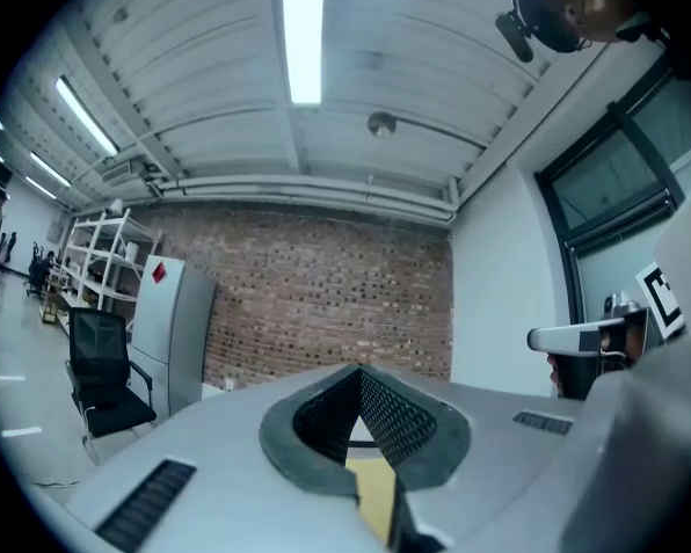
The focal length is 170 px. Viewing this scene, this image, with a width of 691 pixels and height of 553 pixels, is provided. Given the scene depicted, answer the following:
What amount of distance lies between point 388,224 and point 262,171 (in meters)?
1.57

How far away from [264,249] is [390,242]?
132.6cm

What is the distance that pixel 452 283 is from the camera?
1.77 metres

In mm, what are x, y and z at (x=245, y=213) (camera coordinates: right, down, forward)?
(-1158, -721, 1830)

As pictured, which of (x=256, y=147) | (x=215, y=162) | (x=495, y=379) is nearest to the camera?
(x=495, y=379)

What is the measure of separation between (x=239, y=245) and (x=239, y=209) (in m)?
0.48

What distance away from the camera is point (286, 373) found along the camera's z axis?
1.46 meters

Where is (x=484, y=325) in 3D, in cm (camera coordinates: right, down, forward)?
(119.6, 42.3, 123.4)

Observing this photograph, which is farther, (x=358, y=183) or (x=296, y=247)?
(x=296, y=247)

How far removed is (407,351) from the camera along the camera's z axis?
1.57 metres

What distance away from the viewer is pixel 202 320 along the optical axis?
137.9cm

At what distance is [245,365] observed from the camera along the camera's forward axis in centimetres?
144.6

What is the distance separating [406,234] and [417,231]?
164 mm

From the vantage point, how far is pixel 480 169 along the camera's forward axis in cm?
123.2

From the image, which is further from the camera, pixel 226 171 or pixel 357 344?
pixel 226 171

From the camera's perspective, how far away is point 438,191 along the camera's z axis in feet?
5.93

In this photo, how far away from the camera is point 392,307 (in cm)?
167.4

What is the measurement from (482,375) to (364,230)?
1803 mm

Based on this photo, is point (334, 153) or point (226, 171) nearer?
point (334, 153)

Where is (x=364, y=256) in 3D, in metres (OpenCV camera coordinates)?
(0.196, -0.204, 1.786)

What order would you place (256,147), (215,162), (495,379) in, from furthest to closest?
(215,162) → (256,147) → (495,379)

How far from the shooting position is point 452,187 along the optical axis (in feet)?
5.16

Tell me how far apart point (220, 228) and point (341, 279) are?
4.957ft
